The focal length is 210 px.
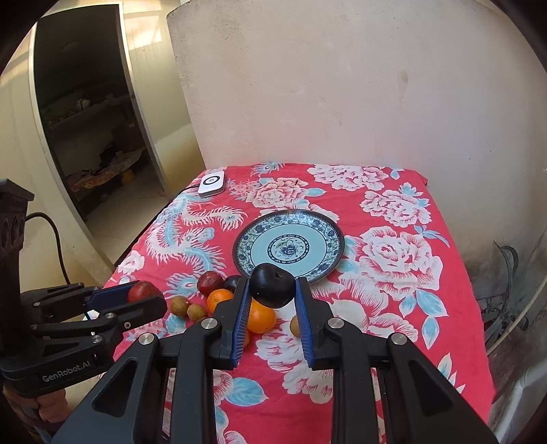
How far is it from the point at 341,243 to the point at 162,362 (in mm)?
239

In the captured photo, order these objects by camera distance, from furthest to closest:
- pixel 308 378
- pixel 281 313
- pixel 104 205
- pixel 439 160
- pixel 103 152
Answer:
pixel 103 152 > pixel 104 205 > pixel 439 160 > pixel 281 313 > pixel 308 378

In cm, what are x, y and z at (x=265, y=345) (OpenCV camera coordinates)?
(-0.9, 11.6, 18.8)

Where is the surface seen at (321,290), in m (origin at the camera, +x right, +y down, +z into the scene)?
(0.053, 0.069, 0.227)

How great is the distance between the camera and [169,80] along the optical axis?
121.9cm

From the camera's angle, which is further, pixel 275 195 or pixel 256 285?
pixel 275 195

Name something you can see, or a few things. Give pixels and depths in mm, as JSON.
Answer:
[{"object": "empty blue-patterned plate", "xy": [328, 239], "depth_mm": 281}, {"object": "dark round plum", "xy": [272, 285], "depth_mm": 110}]

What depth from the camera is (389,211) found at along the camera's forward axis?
313mm

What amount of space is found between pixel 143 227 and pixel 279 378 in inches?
65.03

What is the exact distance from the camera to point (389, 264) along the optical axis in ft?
0.771

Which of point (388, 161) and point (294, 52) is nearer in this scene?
point (294, 52)

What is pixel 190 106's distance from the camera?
44.3cm

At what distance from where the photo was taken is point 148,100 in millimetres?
1106

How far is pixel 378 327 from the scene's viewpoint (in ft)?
0.590

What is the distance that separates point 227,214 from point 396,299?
30.5cm

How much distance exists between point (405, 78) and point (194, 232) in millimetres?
519

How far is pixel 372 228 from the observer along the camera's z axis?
0.290 m

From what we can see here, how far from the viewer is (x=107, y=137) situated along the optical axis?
2.342 meters
